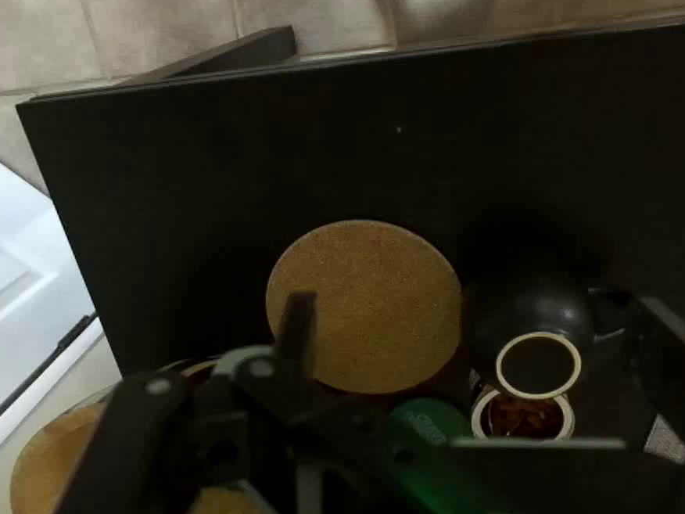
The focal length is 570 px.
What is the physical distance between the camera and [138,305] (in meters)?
0.572

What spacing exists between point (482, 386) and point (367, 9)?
0.905 m

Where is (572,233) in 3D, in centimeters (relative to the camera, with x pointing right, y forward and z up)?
(18.9, 46.7, 1.9)

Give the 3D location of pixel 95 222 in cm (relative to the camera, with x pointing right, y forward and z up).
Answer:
(-22.6, 53.5, 3.2)

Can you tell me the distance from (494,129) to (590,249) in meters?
0.132

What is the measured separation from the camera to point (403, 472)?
0.261ft

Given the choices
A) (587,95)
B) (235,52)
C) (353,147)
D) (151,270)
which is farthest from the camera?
(235,52)

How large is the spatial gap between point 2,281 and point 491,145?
1133mm

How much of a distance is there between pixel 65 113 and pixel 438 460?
1.642ft

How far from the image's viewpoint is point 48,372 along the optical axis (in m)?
1.104

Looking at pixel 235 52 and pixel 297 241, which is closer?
pixel 297 241

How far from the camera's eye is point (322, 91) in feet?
1.471

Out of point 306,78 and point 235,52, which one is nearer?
point 306,78

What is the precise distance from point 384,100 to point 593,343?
238 mm

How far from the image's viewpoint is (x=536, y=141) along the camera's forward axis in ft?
1.438

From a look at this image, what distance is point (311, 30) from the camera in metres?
1.206

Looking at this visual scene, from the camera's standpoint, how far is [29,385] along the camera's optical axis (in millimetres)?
1069

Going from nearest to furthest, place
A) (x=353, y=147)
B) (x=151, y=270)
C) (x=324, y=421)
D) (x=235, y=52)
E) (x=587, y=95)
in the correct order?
(x=324, y=421), (x=587, y=95), (x=353, y=147), (x=151, y=270), (x=235, y=52)

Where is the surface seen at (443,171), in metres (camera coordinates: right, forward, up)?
(0.082, 0.461, 0.069)

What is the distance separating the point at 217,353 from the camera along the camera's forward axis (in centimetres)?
58.7

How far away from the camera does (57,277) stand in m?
1.284

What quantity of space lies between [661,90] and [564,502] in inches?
16.17

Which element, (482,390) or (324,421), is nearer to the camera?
(324,421)
